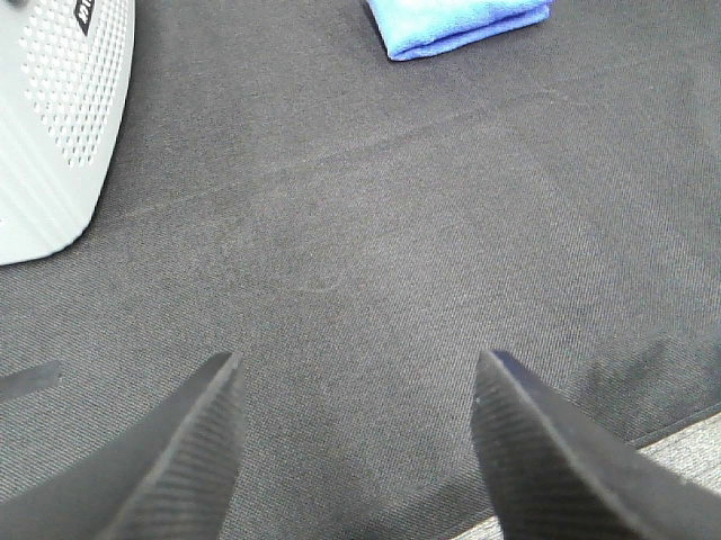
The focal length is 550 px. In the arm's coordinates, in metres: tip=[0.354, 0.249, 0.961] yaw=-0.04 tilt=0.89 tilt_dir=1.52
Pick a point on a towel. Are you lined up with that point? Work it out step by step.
Towel: pixel (456, 26)
Going straight down, the gripper lands at: (344, 501)
Error right in the image ≈ 0.094 m
Error up in the image ≈ 0.383 m
Image right, in the arm's axes = (cos(yaw), sin(yaw)) = (cos(-0.04), sin(-0.04)) = (0.999, -0.040)
Image up, in the arm's axes = (-sin(yaw), cos(yaw)) = (0.040, 0.999)
Move = error right × image right + error up × image up = 0.094 × (0.999, -0.040) + 0.383 × (0.040, 0.999) = (0.109, 0.379) m
New position = tip + move = (0.354, 0.249) + (0.109, 0.379) = (0.463, 0.628) m
Length of the move = √(0.109² + 0.379²) = 0.394 m
Lined up (within 0.02 m)? 0.394 ≥ 0.02, so no
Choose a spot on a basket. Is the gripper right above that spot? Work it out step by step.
Basket: pixel (55, 124)
Going straight down, the gripper lands at: (344, 501)
Error right in the image ≈ -0.184 m
Error up in the image ≈ 0.209 m
Image right, in the arm's axes = (cos(yaw), sin(yaw)) = (cos(-0.04), sin(-0.04)) = (0.999, -0.040)
Image up, in the arm's axes = (-sin(yaw), cos(yaw)) = (0.040, 0.999)
Move = error right × image right + error up × image up = -0.184 × (0.999, -0.040) + 0.209 × (0.040, 0.999) = (-0.175, 0.216) m
New position = tip + move = (0.354, 0.249) + (-0.175, 0.216) = (0.179, 0.465) m
Length of the move = √((-0.175)² + 0.216²) = 0.278 m
Lined up (within 0.02 m)? 0.278 ≥ 0.02, so no
